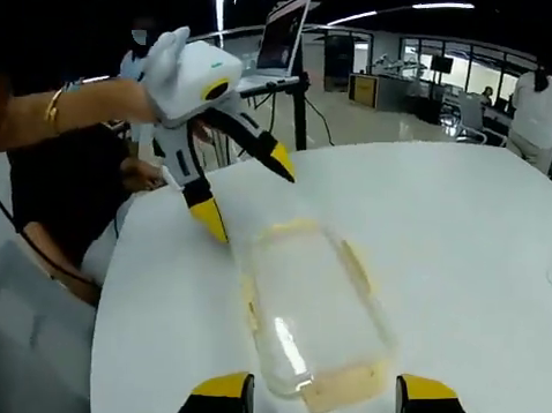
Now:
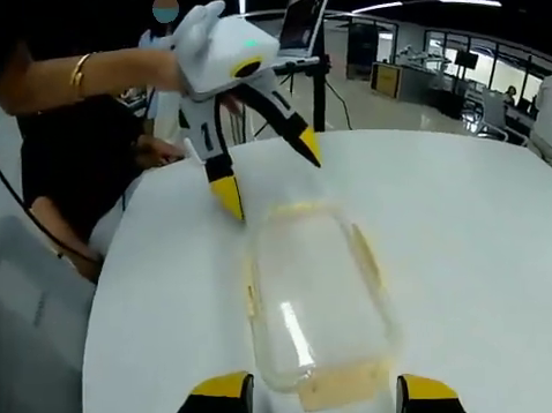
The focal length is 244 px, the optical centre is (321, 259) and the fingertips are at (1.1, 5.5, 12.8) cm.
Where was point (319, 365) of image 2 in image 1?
[320, 370]
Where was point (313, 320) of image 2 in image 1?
[311, 330]
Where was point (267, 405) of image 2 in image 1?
[272, 410]
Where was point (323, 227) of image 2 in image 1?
[314, 244]
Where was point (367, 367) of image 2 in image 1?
[366, 369]
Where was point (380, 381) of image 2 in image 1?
[380, 381]
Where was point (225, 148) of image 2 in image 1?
[202, 172]
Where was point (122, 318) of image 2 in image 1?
[124, 342]
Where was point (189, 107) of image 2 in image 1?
[163, 135]
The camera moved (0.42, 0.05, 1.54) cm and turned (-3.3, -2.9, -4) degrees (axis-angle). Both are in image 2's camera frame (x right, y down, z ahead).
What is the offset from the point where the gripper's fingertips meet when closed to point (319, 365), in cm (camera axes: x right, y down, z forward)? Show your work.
In image 1: (320, 370)
Lens distortion: too large to triangulate
Depth ≈ 16.5 cm
Right of the camera ≈ -0.2 cm
Down from the camera ≈ 7.7 cm
Offset = (right, down, depth) - fingertips = (-0.2, 7.7, 16.5) - (1.1, 5.5, 12.8) = (-1.3, 2.2, 3.7) cm
Would the fingertips close on that exact spot? no
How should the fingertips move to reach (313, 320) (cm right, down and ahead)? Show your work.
In image 1: (311, 330)
Lens distortion: small
With the camera's turn undone = (311, 330) rotated by (3.3, 2.9, 4) degrees = (319, 314)
Shift in x = 319 - 313 = 6 px, too small to triangulate
Depth ≈ 19.0 cm
Right of the camera = (x - centre x) * depth / focal length = (313 - 321) * 19.0 / 244 = -0.6 cm
Down from the camera = (y - centre y) * depth / focal length = (320 - 259) * 19.0 / 244 = 4.8 cm
Offset = (right, down, depth) - fingertips = (-0.6, 4.8, 19.0) - (1.1, 5.5, 12.8) = (-1.7, -0.7, 6.2) cm
Would the fingertips close on that exact spot? no
